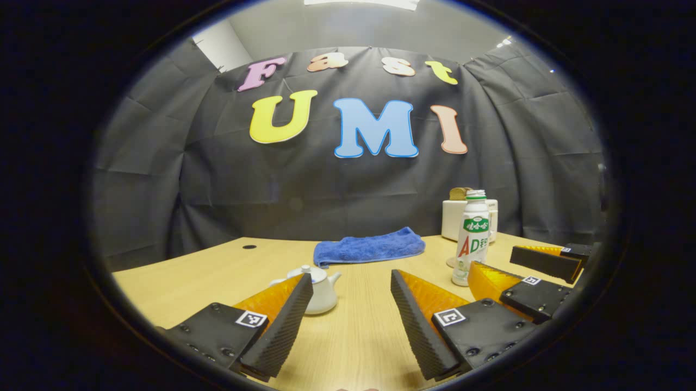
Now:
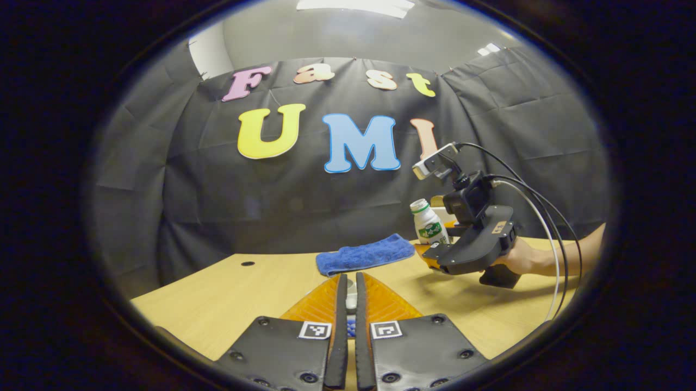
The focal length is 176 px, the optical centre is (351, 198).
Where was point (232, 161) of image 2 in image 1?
[244, 146]
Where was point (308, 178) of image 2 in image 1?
[317, 163]
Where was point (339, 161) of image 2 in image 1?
[350, 145]
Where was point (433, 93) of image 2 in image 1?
[455, 81]
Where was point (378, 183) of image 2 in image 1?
[393, 170]
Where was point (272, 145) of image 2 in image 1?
[282, 130]
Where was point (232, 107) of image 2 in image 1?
[247, 96]
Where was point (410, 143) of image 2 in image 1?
[430, 130]
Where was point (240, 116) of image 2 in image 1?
[254, 104]
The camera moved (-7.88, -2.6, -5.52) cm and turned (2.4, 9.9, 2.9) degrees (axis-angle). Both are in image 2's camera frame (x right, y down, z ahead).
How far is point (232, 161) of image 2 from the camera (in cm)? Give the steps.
Match in image 1: (244, 146)
Lens distortion: too large to triangulate
Estimated depth ≈ 63.3 cm
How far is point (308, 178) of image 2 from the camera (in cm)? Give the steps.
Match in image 1: (317, 163)
Lens distortion: small
With the camera's turn undone = (317, 163) rotated by (-2.4, -9.9, -2.9) degrees = (283, 172)
Parallax in x = 283 - 308 = -25 px
Pixels from centre = 283 - 351 = -68 px
Depth = (focal length * move right - pixels from centre * move ahead) / parallax = (176 * (-7.88) - (-68) * (-5.52)) / (-25) = (-1386.88 - 375.36) / (-25) = -1762.24 / (-25) = 70.5 cm
